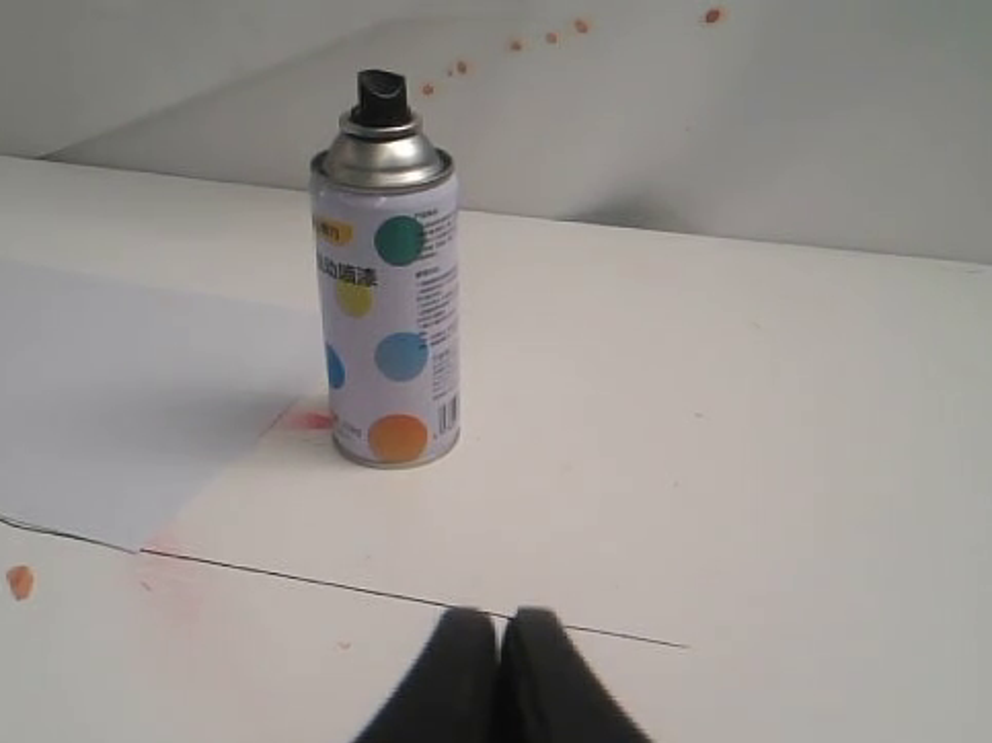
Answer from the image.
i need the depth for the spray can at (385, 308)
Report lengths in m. Close to 0.417 metres.
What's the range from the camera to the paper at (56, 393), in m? 0.515 metres or so.
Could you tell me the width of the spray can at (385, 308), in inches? Around 2.3 inches, I'd say.
